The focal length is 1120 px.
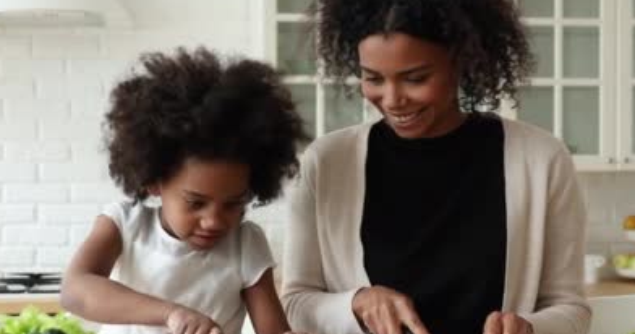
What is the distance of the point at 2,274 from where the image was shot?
379 cm

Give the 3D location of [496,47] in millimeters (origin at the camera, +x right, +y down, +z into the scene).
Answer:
(330, -219, 2091)

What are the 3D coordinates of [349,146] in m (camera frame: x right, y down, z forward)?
(0.06, -0.04, 2.13)

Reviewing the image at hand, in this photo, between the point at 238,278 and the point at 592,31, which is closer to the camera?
the point at 238,278

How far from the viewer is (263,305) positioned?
2065mm

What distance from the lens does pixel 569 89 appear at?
397 centimetres

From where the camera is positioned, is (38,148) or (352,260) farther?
(38,148)

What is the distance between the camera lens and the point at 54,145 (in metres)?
4.01

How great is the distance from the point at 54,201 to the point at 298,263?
2122 mm

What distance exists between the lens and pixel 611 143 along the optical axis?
13.0 feet

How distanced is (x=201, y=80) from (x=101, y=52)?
2.14 meters

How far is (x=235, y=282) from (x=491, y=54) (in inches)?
25.0

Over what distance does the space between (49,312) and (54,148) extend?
0.83 meters

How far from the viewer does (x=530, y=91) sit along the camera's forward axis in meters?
3.95

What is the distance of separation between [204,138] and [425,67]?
0.40 meters

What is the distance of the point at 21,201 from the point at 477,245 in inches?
92.4

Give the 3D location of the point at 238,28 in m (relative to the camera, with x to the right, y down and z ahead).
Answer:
(-0.29, -0.51, 4.13)

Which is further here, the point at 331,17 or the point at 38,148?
the point at 38,148

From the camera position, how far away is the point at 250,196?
78.5 inches

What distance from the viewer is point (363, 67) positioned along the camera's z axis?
77.3 inches

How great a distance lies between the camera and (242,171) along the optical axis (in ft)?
6.26
